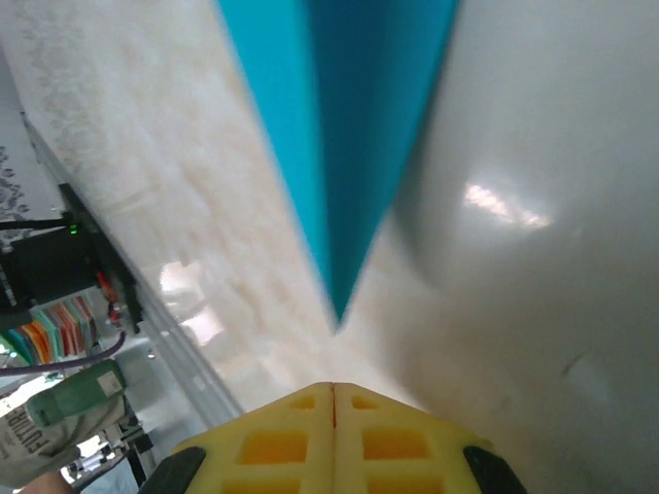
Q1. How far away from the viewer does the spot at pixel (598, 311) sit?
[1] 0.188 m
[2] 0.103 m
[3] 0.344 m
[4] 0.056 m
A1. 4

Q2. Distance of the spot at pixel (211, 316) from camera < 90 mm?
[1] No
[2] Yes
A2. 1

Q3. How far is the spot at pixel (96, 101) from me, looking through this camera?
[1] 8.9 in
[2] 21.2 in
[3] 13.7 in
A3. 1

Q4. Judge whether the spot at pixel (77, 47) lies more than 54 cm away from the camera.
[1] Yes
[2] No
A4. 2

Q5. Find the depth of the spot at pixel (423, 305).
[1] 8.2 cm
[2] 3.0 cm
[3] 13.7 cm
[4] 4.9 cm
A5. 1

